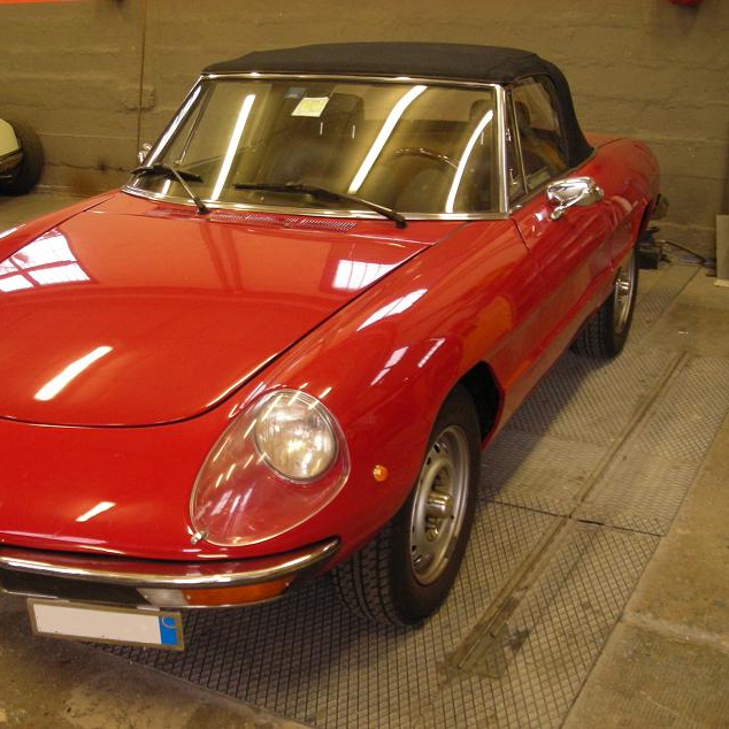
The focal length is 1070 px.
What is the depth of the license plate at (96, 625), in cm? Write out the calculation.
Edge pixels: (30, 617), (183, 632)
Actual size ≈ 32.3 cm
Size in the image = √((183 - 30)² + (632 - 617)²) = 154 px
Depth = focal length · actual size / size in the image = 1070 · 32.3 / 154 = 224.4 cm
